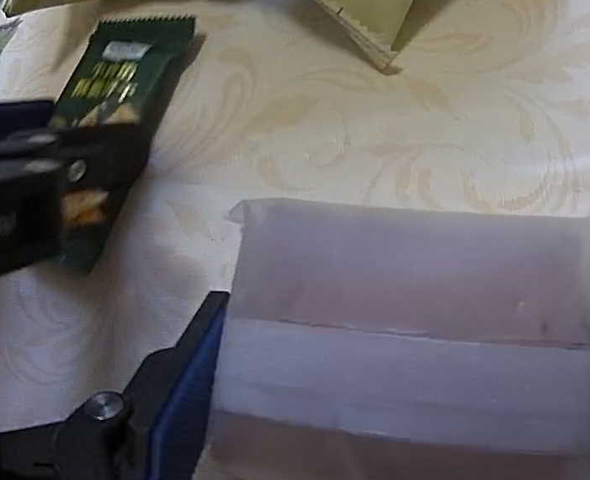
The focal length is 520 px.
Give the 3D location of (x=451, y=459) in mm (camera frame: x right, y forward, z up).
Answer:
(26, 83, -40)

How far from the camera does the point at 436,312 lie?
0.09m

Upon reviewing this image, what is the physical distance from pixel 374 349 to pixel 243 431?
3.0 centimetres

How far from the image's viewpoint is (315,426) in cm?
8.9

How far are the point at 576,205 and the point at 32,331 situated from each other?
178 mm

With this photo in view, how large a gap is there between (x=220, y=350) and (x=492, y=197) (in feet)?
0.27

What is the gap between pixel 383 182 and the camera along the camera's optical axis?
0.14m

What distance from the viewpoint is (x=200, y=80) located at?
0.18m

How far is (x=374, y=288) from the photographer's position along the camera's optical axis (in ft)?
0.31

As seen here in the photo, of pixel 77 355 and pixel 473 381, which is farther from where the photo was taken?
pixel 77 355

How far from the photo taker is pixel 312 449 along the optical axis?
3.62 inches

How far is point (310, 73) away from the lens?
16.7 cm

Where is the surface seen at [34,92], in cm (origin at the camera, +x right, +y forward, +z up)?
(-12.4, 21.1, 6.2)

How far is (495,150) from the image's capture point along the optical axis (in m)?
0.14

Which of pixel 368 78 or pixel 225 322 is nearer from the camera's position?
pixel 225 322

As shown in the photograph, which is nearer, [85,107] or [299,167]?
[299,167]

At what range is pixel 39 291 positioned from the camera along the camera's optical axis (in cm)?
16.8

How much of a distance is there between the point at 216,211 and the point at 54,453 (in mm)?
96

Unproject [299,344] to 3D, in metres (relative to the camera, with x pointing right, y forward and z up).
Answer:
(0.000, 0.094, -0.019)

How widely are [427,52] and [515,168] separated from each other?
5.2cm

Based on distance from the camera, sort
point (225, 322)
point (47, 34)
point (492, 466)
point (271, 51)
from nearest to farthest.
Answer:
point (492, 466), point (225, 322), point (271, 51), point (47, 34)

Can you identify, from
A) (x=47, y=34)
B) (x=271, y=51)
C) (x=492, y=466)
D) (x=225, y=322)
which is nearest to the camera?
(x=492, y=466)

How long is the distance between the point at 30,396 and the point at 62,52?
0.495 feet
